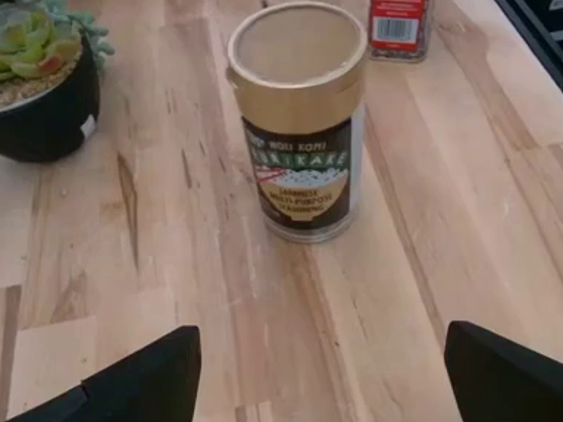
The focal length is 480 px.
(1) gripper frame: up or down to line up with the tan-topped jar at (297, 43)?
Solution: You'd move up.
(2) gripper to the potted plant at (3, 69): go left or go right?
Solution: That's left.
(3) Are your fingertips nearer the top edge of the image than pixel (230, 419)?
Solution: Yes.
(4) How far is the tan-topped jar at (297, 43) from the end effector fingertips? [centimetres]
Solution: 15.5 centimetres away.
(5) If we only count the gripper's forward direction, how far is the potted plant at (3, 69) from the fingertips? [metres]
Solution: Around 0.196 metres forward.
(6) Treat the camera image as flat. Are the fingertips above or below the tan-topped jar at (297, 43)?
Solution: The fingertips appear below the tan-topped jar at (297, 43) in the camera image.
